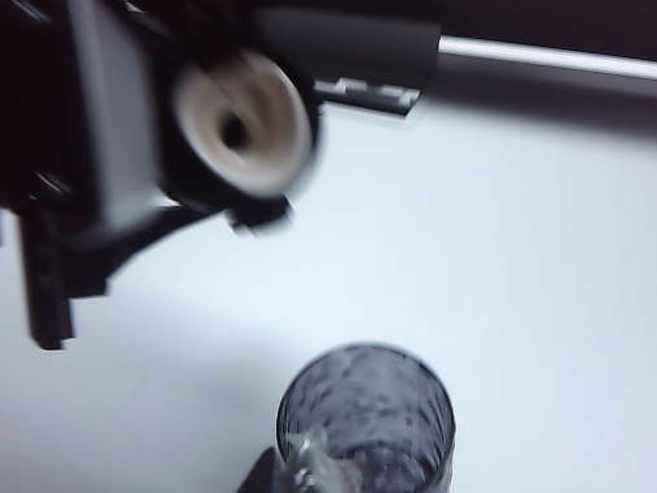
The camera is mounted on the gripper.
At what distance from the camera does the spot at pixel (x=220, y=424) appear? -> 372 millimetres.
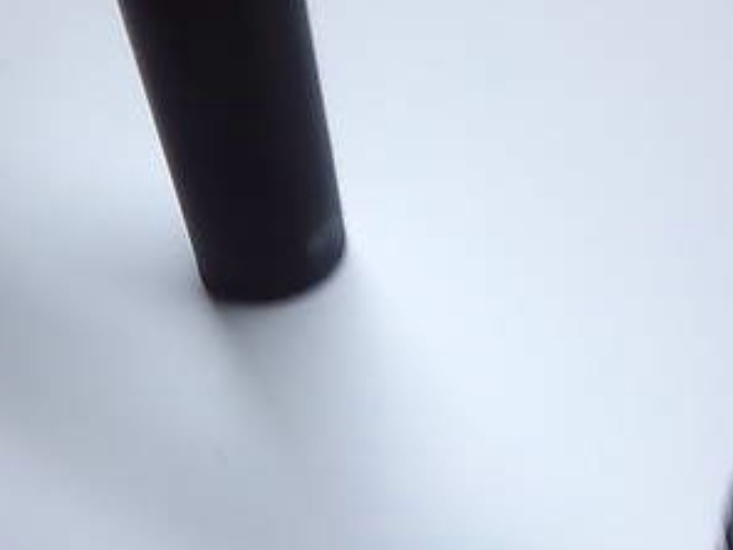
At what distance from the camera does the spot at pixel (x=164, y=110) appear? -> 394 millimetres.
